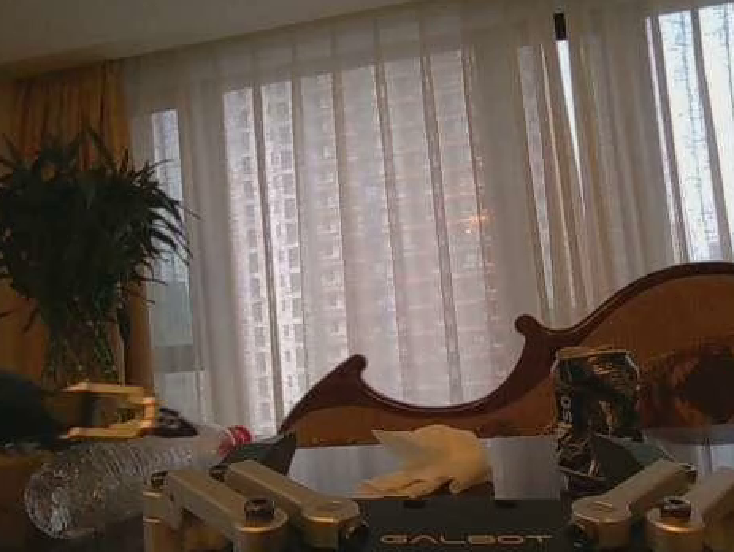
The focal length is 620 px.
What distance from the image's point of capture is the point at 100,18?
2.449m

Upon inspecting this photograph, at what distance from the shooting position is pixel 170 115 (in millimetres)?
2976

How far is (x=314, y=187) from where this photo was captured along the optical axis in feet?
9.005

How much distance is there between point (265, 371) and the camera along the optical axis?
2.719 meters

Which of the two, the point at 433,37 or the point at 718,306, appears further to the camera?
the point at 433,37

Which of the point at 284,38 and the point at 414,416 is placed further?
the point at 284,38

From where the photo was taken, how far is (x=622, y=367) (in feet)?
1.412

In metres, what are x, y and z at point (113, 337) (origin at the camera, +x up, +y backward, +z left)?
(-0.219, -2.259, 0.895)

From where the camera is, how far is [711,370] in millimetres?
1461

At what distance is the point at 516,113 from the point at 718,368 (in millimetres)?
1442

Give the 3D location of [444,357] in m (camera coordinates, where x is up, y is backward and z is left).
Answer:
(-0.337, -2.520, -0.324)

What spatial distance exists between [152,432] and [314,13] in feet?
7.773

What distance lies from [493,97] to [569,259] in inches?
29.52

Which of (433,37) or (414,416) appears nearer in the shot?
(414,416)

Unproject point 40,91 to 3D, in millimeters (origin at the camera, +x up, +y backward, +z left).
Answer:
(842, -2966, 1483)

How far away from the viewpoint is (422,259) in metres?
2.586

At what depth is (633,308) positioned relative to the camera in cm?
175.8

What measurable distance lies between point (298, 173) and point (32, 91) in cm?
131.2

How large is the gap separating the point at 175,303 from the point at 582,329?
1.851m

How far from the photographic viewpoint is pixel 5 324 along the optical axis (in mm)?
2816

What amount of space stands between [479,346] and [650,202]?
2.936ft
